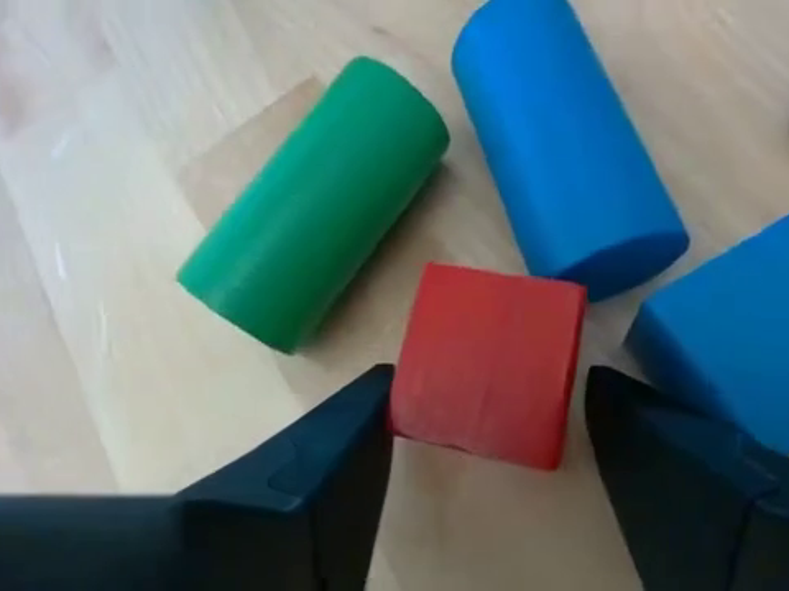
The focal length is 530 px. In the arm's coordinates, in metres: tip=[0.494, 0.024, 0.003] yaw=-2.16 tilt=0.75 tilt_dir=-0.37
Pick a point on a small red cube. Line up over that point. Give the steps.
Small red cube: at (489, 365)
Spot straight below the gripper: (499, 393)
Offset right in the picture ≈ 0.002 m
Offset up in the picture ≈ -0.001 m
Picture right, in the arm's axes = (cos(yaw), sin(yaw)) = (cos(-2.16), sin(-2.16)) = (-0.556, -0.831)
Picture up, in the arm's axes = (-sin(yaw), cos(yaw)) = (0.831, -0.556)
Move = offset right × picture right + offset up × picture up = 0.002 × (-0.556, -0.831) + (-0.001) × (0.831, -0.556) = (-0.002, -0.001) m
Goal = tip + move = (0.494, 0.024) + (-0.002, -0.001) = (0.492, 0.023) m
Distance to move = √((-0.002)² + (-0.001)²) = 0.002 m
Already lined up (within 0.02 m)? 0.002 < 0.02, so yes
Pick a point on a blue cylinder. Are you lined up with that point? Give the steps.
Blue cylinder: at (566, 140)
Spot straight below the gripper: (499, 393)
Offset right in the picture ≈ 0.017 m
Offset up in the picture ≈ 0.039 m
Picture right, in the arm's axes = (cos(yaw), sin(yaw)) = (cos(-2.16), sin(-2.16)) = (-0.556, -0.831)
Picture up, in the arm's axes = (-sin(yaw), cos(yaw)) = (0.831, -0.556)
Move = offset right × picture right + offset up × picture up = 0.017 × (-0.556, -0.831) + 0.039 × (0.831, -0.556) = (0.023, -0.036) m
Goal = tip + move = (0.494, 0.024) + (0.023, -0.036) = (0.517, -0.012) m
Distance to move = √(0.023² + (-0.036)²) = 0.043 m
Lined up (within 0.02 m)? 0.043 ≥ 0.02, so no
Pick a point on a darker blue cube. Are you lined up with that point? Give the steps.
Darker blue cube: at (776, 334)
Spot straight below the gripper: (499, 393)
Offset right in the picture ≈ 0.044 m
Offset up in the picture ≈ 0.001 m
Picture right, in the arm's axes = (cos(yaw), sin(yaw)) = (cos(-2.16), sin(-2.16)) = (-0.556, -0.831)
Picture up, in the arm's axes = (-sin(yaw), cos(yaw)) = (0.831, -0.556)
Move = offset right × picture right + offset up × picture up = 0.044 × (-0.556, -0.831) + 0.001 × (0.831, -0.556) = (-0.024, -0.037) m
Goal = tip + move = (0.494, 0.024) + (-0.024, -0.037) = (0.470, -0.013) m
Distance to move = √((-0.024)² + (-0.037)²) = 0.044 m
Lined up (within 0.02 m)? 0.044 ≥ 0.02, so no
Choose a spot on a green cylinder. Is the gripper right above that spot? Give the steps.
Green cylinder: at (314, 201)
Spot straight below the gripper: (499, 393)
Offset right in the picture ≈ -0.032 m
Offset up in the picture ≈ 0.034 m
Picture right, in the arm's axes = (cos(yaw), sin(yaw)) = (cos(-2.16), sin(-2.16)) = (-0.556, -0.831)
Picture up, in the arm's axes = (-sin(yaw), cos(yaw)) = (0.831, -0.556)
Move = offset right × picture right + offset up × picture up = -0.032 × (-0.556, -0.831) + 0.034 × (0.831, -0.556) = (0.046, 0.008) m
Goal = tip + move = (0.494, 0.024) + (0.046, 0.008) = (0.540, 0.032) m
Distance to move = √(0.046² + 0.008²) = 0.047 m
Lined up (within 0.02 m)? 0.047 ≥ 0.02, so no
